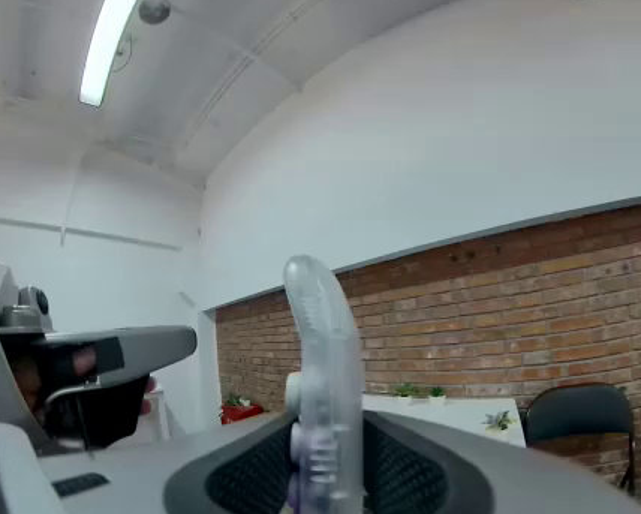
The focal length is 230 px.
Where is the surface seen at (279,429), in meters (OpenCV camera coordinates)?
(-0.018, 0.068, 0.074)

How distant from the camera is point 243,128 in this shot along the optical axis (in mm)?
2113

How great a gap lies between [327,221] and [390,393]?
95.8 centimetres

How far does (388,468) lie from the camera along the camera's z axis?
0.061m

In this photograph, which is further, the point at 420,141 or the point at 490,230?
the point at 420,141

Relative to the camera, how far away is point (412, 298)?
996mm

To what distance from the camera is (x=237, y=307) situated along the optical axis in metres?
1.987

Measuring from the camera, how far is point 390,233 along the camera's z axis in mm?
993

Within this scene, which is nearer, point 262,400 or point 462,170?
point 462,170

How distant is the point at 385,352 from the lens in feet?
3.327

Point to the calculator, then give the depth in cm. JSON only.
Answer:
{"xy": [321, 438], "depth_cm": 7.4}

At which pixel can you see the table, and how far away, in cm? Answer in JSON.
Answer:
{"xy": [442, 408], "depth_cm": 69.5}

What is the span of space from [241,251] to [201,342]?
1157 millimetres

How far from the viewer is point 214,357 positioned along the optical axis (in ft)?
7.027

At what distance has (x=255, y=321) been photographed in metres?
1.769

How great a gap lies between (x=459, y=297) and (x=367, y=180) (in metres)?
0.706

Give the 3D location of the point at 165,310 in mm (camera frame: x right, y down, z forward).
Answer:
(-1588, 491, 2024)

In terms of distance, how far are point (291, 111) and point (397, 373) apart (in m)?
2.014

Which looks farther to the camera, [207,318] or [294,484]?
[207,318]
